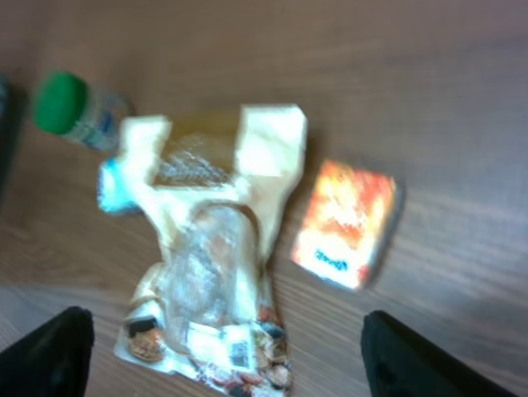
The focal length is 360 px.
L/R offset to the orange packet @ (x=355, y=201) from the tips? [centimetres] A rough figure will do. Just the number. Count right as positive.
+8
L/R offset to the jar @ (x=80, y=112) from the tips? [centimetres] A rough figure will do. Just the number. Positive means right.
-16
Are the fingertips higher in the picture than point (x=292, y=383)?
yes
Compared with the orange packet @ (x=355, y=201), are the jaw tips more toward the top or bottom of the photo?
bottom
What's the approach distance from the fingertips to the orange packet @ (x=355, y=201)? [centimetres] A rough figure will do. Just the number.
14
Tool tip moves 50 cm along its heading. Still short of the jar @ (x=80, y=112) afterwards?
no
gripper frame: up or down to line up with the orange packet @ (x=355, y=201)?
down
